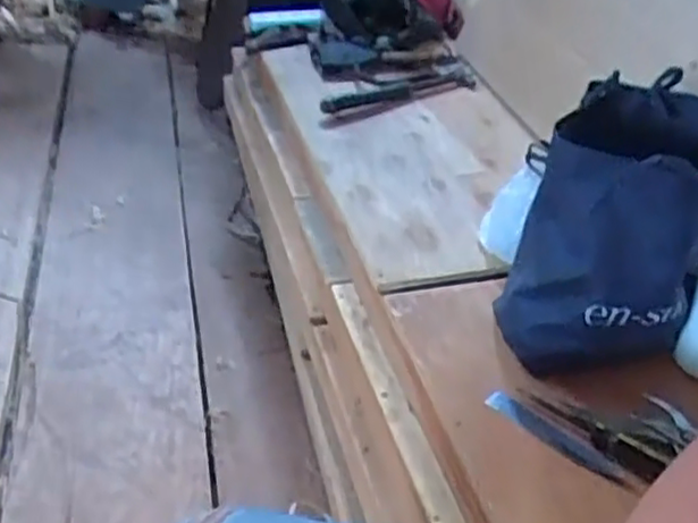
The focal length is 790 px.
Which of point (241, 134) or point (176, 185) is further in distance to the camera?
point (176, 185)

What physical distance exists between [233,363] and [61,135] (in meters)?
0.82

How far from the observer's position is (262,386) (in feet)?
3.88

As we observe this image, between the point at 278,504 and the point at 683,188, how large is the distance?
0.66 meters

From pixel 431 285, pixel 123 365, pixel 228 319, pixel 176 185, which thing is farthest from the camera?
pixel 176 185

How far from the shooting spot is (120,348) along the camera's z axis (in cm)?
121.1

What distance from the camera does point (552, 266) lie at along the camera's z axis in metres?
0.73

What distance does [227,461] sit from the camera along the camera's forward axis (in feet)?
3.52

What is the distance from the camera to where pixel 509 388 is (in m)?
0.75

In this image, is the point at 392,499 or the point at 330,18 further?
the point at 330,18

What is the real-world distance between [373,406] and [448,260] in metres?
0.21

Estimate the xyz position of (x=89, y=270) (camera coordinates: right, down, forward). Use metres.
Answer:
(-0.449, 0.015, 1.382)

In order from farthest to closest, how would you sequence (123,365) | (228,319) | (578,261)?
(228,319)
(123,365)
(578,261)

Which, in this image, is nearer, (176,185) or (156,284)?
(156,284)

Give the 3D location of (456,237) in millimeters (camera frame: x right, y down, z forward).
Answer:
(133, -30, 971)

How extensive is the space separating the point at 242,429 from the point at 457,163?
0.48m

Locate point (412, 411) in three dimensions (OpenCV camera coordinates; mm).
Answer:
(65, 153, 810)

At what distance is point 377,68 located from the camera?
1286 millimetres

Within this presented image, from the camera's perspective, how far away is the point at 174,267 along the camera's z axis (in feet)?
4.60

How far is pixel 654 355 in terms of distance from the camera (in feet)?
2.53

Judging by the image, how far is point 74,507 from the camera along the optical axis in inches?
39.06

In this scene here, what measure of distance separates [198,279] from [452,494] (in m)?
0.77

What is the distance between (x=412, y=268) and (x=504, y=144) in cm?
33.5
